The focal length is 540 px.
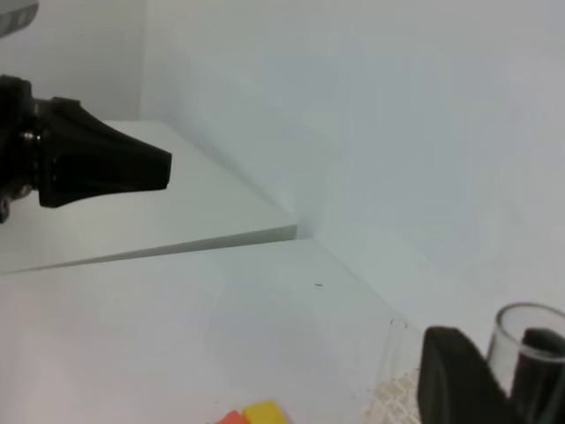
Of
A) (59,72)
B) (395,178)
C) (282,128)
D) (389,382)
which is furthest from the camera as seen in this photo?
(59,72)

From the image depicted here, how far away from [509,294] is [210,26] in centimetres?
88.5

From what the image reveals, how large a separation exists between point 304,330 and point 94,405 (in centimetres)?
27.2

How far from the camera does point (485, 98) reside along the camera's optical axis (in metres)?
0.626

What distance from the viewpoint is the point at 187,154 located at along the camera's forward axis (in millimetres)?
1195

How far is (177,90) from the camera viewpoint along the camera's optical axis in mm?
1394

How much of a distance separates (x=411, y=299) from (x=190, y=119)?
2.654 ft

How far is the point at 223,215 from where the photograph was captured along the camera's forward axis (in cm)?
97.0

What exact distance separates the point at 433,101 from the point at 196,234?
42.4 centimetres

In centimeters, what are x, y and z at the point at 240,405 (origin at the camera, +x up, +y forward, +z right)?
(-18.1, 54.9, -3.3)

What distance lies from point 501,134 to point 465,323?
23.7 centimetres

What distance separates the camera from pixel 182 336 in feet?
2.063

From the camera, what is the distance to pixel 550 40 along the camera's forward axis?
0.556 m

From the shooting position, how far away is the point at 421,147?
0.715m

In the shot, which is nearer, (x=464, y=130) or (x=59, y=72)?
(x=464, y=130)

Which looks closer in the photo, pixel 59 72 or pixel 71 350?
pixel 71 350

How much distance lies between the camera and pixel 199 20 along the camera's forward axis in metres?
1.246

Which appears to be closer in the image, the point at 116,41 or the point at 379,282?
the point at 379,282

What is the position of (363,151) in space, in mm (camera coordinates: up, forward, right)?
(115, 813, 137)

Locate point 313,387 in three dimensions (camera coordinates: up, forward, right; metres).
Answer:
(-0.175, 0.591, 0.045)

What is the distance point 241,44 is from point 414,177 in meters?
0.538

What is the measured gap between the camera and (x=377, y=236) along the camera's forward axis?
80.5cm

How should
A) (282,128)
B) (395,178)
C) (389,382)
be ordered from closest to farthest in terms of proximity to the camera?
(389,382), (395,178), (282,128)
